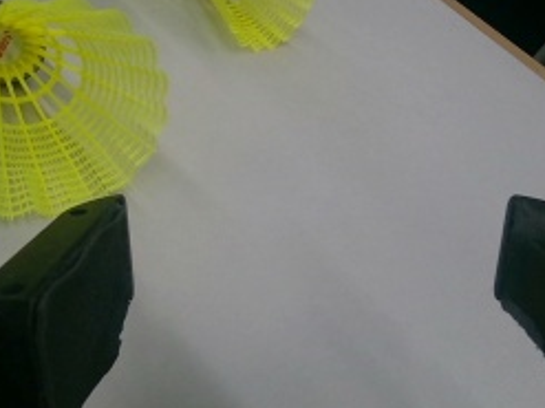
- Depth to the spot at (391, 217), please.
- Looks like 20.3 cm.
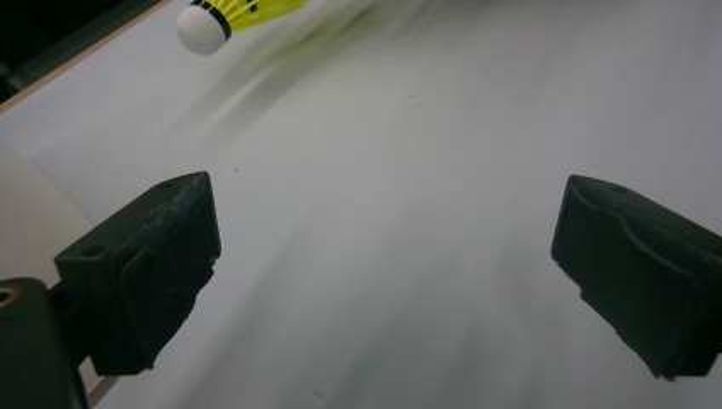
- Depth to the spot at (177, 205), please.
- Looks like 8.0 cm.
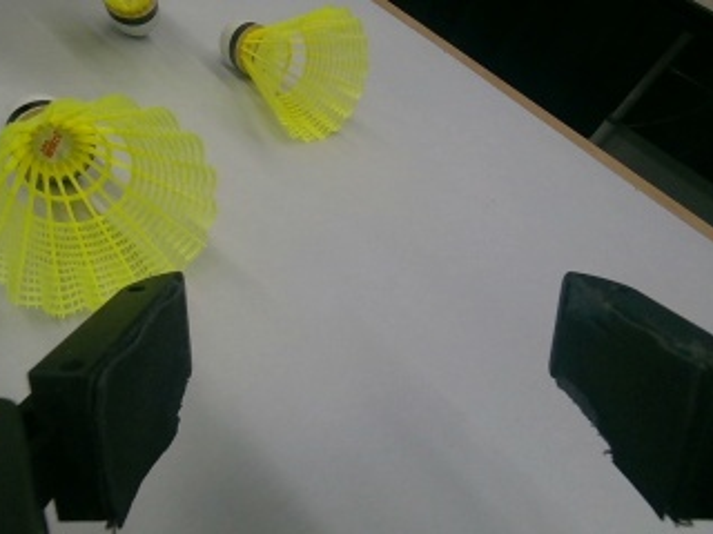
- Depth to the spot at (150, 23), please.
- Looks like 25.0 cm.
